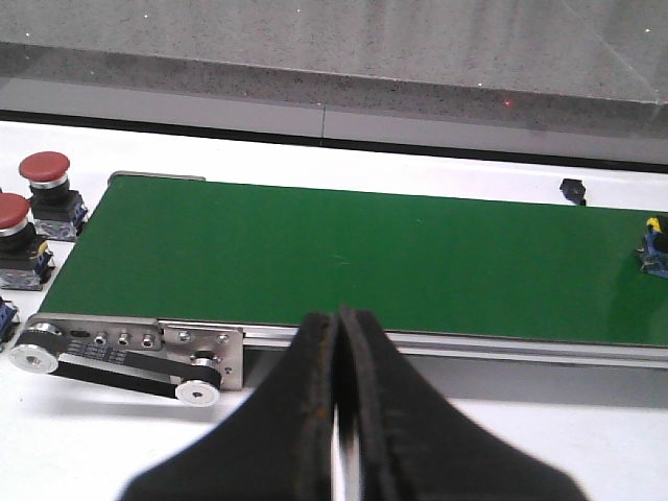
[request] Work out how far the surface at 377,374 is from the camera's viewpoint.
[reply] Along the camera's viewing axis, the surface at 377,374 is 8.8 centimeters out.
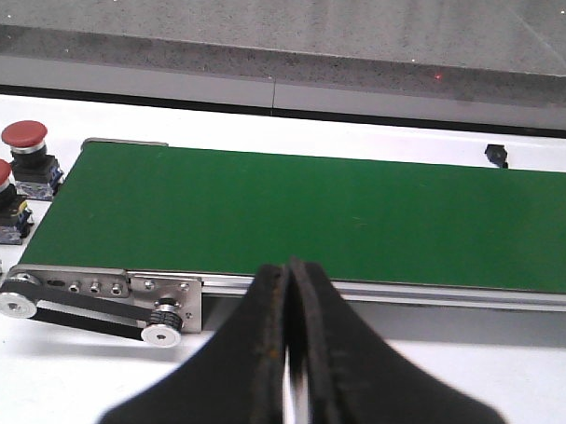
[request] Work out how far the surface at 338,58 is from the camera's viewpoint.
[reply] Along the camera's viewing axis, the surface at 338,58 is 55.2 centimeters out.
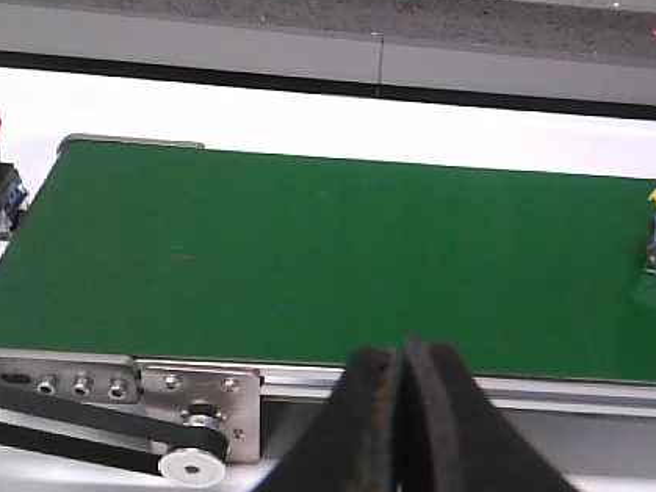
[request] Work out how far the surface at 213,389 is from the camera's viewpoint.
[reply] Along the camera's viewing axis, the surface at 213,389 is 33.9 centimeters out.
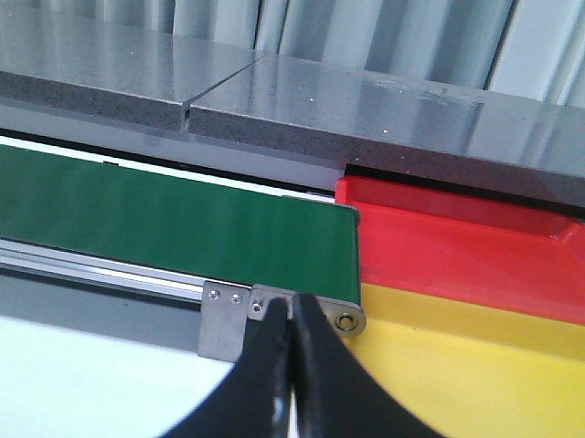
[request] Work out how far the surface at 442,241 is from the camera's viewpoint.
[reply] Along the camera's viewing axis, the surface at 442,241 is 55.5 centimeters out.
